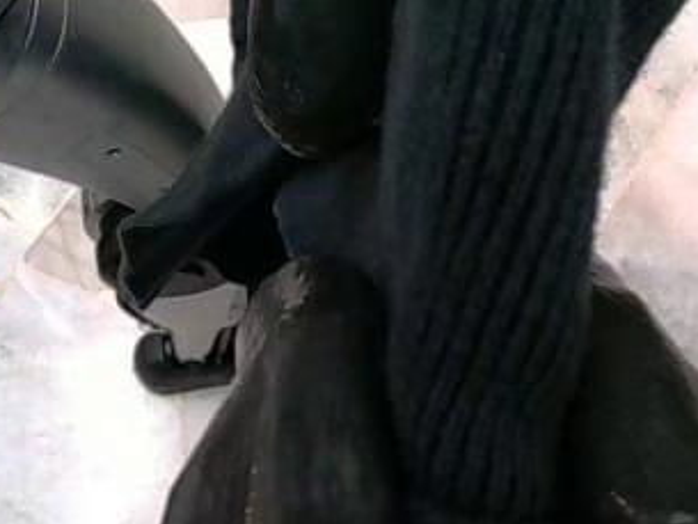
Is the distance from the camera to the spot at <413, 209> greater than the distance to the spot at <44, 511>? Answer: No
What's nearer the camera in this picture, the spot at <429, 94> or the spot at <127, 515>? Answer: spot at <429, 94>
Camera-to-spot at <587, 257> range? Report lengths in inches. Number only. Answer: 2.4
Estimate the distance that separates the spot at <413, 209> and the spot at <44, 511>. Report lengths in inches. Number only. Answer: 32.1
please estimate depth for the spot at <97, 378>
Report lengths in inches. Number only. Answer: 33.2
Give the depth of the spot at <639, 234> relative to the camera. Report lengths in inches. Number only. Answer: 33.3
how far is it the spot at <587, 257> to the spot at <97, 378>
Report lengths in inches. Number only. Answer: 32.5
